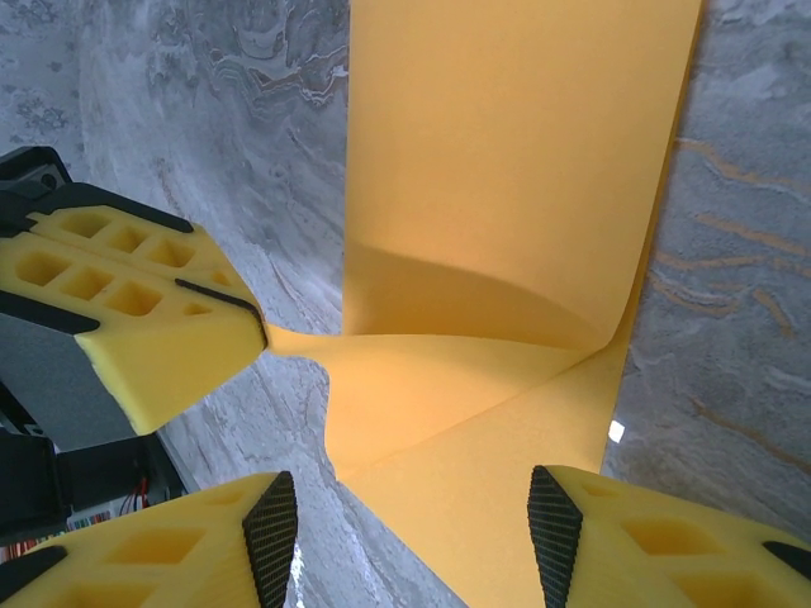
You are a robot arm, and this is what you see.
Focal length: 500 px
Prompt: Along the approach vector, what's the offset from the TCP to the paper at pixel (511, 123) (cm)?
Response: Around 4.5 cm forward.

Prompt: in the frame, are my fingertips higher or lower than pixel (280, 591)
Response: In the frame, the fingertips appear higher than pixel (280, 591).

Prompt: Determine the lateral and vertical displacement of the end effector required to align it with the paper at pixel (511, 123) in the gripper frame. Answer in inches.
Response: It's 0.9 in right and 2.4 in up.

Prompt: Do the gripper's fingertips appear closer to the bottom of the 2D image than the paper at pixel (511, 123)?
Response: Yes.

